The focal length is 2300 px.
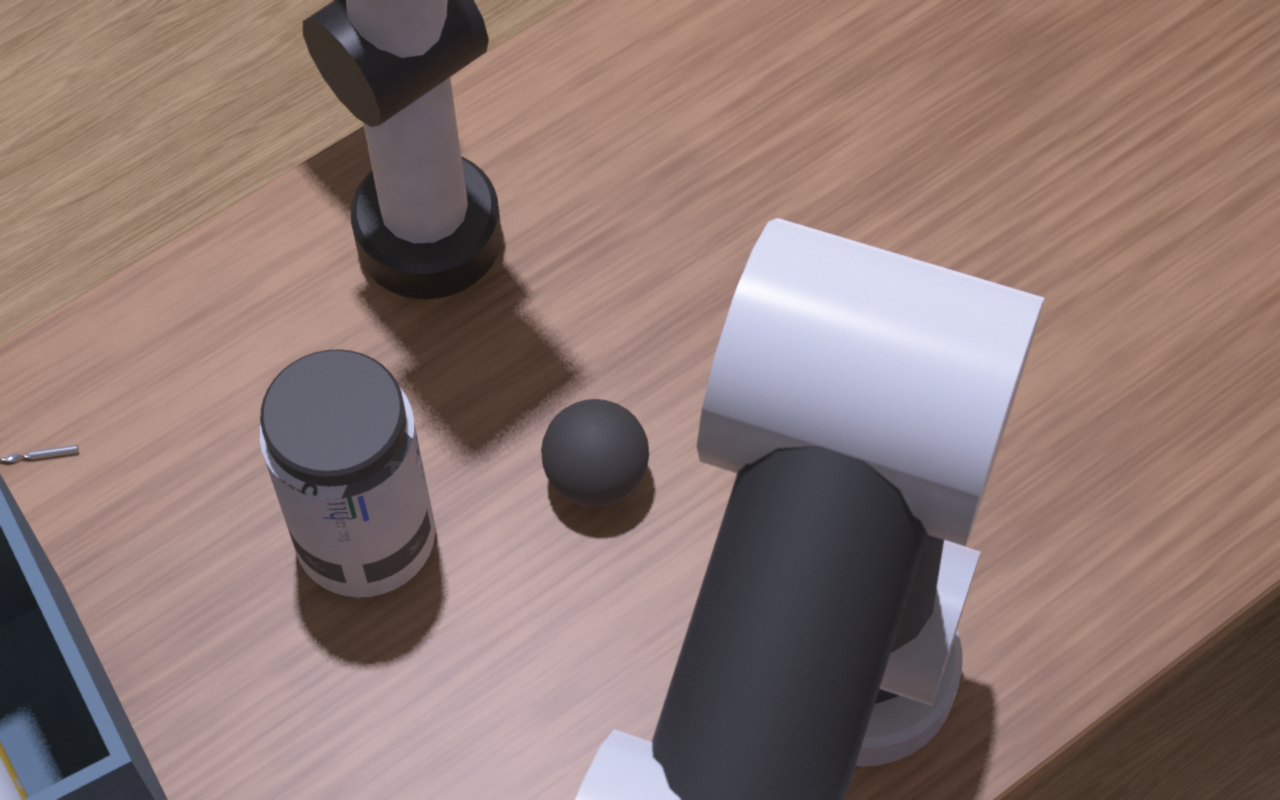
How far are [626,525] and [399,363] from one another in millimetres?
159

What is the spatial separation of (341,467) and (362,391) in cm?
4.1

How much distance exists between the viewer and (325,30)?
1.10 m

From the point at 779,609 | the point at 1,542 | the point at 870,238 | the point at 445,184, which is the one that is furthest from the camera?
the point at 870,238

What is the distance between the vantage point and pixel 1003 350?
639 millimetres

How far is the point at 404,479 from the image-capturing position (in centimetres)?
111.2

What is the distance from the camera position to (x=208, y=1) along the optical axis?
228.4cm

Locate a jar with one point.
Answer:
(348, 472)

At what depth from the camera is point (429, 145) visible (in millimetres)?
1184

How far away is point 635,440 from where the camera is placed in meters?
1.19

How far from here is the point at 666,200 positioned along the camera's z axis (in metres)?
1.31

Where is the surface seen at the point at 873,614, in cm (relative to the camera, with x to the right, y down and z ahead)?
(6.6, 6.1, 65.1)

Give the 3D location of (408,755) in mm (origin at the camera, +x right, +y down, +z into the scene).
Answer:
(-116, 179, 1157)

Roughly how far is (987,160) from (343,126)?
1018 millimetres

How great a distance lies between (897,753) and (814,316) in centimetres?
53.9

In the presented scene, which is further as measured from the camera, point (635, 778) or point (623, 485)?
point (623, 485)

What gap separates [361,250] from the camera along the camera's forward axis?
127.0 cm

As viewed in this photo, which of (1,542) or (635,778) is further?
(1,542)
